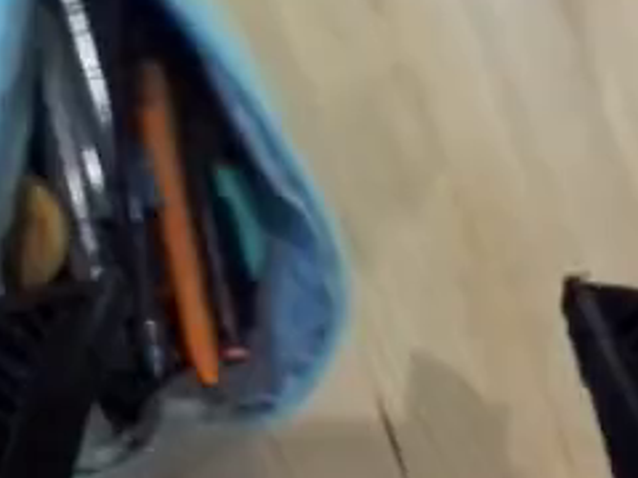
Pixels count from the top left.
Of the spot at pixel (328, 110) and the spot at pixel (221, 288), the one nearer the lens is the spot at pixel (221, 288).
Of the spot at pixel (245, 317) and the spot at pixel (591, 123), the one nearer the lens is the spot at pixel (245, 317).
From the lens, the spot at pixel (458, 102) is about 398 mm away.
